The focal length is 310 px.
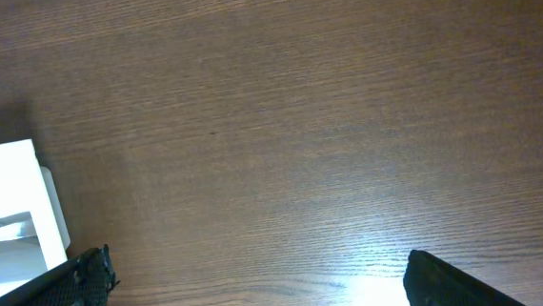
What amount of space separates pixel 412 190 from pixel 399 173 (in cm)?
2.1

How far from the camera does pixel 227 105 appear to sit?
280 mm

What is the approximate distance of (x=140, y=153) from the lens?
0.934ft

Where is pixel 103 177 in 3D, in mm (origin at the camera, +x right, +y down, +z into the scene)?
(-161, 24, 287)

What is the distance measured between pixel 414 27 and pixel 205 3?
185mm

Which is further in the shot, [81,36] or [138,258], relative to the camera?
[138,258]

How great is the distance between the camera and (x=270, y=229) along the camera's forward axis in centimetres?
29.8

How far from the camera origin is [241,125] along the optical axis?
28.3 centimetres

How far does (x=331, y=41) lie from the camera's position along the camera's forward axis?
0.275m

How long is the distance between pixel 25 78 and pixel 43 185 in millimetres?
110

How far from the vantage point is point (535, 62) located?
0.282 m

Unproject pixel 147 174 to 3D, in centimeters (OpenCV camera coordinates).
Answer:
(-11.8, 2.1, 28.8)

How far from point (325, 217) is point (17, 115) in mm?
307

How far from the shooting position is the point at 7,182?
28.2 centimetres

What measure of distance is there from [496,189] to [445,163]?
55 mm

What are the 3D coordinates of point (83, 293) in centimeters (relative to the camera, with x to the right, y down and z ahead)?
(-5.0, 3.7, 7.9)

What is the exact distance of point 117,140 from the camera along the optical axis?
0.282m

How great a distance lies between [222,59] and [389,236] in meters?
0.228

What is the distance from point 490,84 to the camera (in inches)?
11.17

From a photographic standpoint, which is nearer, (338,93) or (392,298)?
(338,93)

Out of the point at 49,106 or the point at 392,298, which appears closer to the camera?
the point at 49,106
